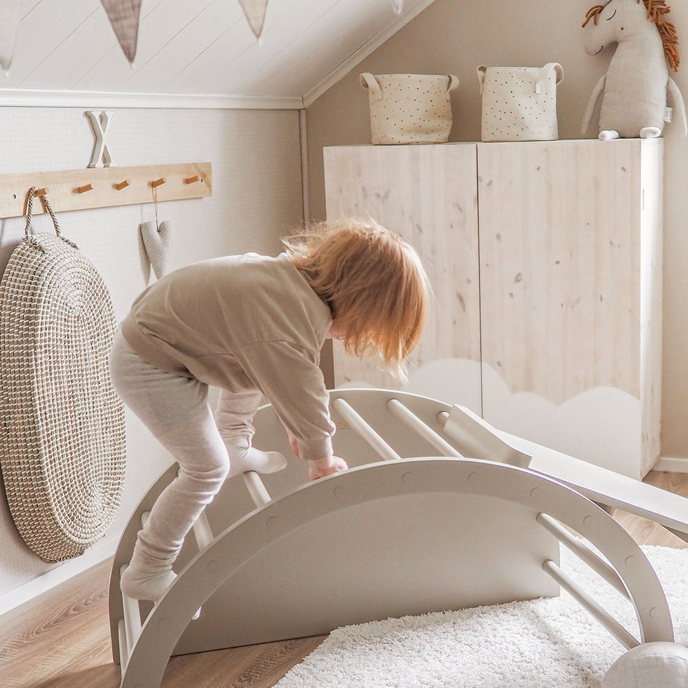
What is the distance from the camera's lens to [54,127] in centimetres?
212

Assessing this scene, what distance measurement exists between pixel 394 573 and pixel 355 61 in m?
1.88

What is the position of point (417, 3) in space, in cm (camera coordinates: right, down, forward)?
(25, -115, 292)

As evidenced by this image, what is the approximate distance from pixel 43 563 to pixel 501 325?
1476 mm

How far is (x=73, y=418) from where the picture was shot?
2.10 meters

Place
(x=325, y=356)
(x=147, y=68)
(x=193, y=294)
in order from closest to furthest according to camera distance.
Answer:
1. (x=193, y=294)
2. (x=147, y=68)
3. (x=325, y=356)

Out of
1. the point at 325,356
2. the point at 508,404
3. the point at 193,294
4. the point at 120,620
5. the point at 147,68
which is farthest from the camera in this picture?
the point at 325,356

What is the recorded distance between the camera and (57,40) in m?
1.92

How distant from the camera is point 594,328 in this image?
2.56 meters

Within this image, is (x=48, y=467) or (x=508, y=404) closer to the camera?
(x=48, y=467)

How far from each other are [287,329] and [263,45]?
141 cm

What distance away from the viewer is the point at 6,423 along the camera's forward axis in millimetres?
1947

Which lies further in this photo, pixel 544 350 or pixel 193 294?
pixel 544 350

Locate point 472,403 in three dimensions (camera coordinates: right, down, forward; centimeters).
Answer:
(41, 19, 278)

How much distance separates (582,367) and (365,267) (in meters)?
1.29

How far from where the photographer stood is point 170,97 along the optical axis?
2.51 m

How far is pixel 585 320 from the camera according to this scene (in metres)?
2.57

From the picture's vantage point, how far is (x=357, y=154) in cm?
275

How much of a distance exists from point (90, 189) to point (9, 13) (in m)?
0.62

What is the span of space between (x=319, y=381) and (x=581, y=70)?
181 cm

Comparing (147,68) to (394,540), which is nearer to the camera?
(394,540)

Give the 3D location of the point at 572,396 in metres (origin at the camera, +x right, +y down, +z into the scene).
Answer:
(0.70, 0.16, 2.63)

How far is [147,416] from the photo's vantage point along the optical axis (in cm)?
155
